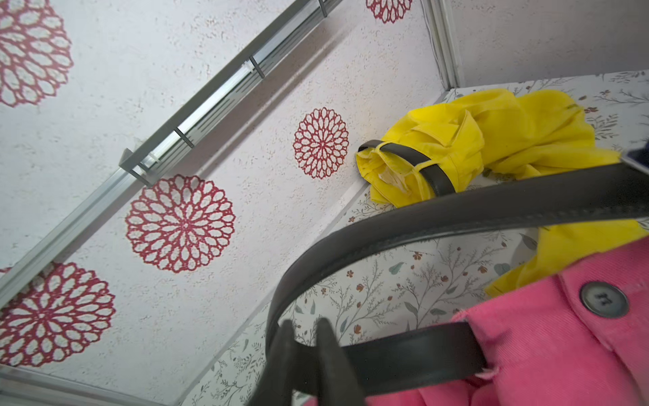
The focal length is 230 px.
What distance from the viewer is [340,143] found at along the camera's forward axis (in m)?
0.607

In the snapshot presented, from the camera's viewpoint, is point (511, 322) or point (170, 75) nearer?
point (511, 322)

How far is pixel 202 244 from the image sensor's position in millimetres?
513

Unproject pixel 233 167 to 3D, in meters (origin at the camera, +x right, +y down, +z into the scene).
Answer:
(-0.167, -0.069, 0.500)

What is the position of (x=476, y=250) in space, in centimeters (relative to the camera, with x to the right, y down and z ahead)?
(28.2, 7.8, 38.1)

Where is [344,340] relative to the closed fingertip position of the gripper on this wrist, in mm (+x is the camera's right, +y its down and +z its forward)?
(65, 190, 321)

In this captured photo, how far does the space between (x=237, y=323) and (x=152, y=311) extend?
0.659 feet

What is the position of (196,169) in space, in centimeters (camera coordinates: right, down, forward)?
(-23.2, -6.1, 46.8)

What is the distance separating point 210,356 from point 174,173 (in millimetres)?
456

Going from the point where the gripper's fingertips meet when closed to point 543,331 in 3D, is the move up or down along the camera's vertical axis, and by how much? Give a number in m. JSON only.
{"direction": "down", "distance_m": 0.032}

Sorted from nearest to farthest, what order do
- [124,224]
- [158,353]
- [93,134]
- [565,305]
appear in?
[565,305] → [93,134] → [124,224] → [158,353]

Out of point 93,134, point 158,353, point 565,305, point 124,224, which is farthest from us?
point 158,353

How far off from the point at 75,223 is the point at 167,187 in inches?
5.81

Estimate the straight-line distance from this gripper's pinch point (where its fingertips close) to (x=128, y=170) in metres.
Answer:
0.339

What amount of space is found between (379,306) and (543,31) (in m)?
0.670

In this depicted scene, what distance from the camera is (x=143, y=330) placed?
1.653 ft

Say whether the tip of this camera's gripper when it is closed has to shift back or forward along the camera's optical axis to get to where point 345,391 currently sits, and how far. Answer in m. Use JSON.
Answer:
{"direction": "back", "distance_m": 0.037}

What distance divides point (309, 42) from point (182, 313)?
2.136 feet

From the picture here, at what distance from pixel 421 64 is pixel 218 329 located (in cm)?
88.6

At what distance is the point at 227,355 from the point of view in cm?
56.0

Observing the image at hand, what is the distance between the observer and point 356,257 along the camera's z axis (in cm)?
8.0

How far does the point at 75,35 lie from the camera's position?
33.8 cm

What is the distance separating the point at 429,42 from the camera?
65.2cm

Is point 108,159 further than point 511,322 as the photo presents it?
Yes

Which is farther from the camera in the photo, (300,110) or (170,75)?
(300,110)

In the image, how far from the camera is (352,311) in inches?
17.46

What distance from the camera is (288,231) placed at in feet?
1.979
